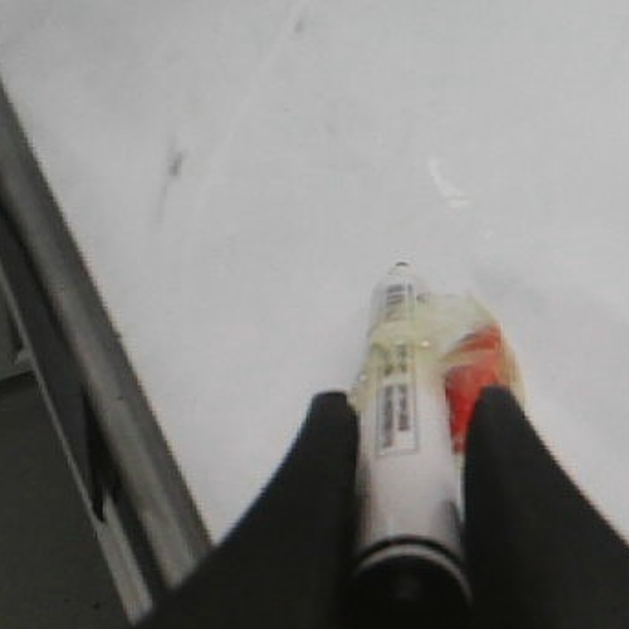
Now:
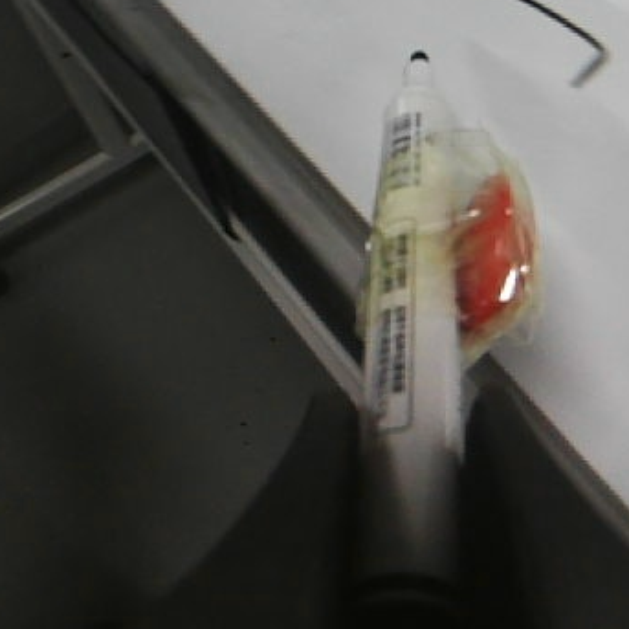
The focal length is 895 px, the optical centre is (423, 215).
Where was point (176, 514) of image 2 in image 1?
out of view
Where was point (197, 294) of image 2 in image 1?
[30, 538]
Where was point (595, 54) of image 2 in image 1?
hidden
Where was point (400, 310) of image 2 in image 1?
moved
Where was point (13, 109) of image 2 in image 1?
out of view
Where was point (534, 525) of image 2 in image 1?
on the gripper
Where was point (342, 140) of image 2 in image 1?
hidden
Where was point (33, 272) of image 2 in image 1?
out of view
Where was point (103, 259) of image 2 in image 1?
out of view
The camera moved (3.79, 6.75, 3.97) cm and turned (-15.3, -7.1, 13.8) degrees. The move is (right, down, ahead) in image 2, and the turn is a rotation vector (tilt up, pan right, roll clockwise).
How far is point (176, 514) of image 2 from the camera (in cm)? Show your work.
Same point in image 1: out of view, so can't triangulate
Depth ≈ 110.3 cm
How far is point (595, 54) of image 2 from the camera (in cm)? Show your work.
Same point in image 1: hidden, so can't triangulate
Depth ≈ 20.9 cm
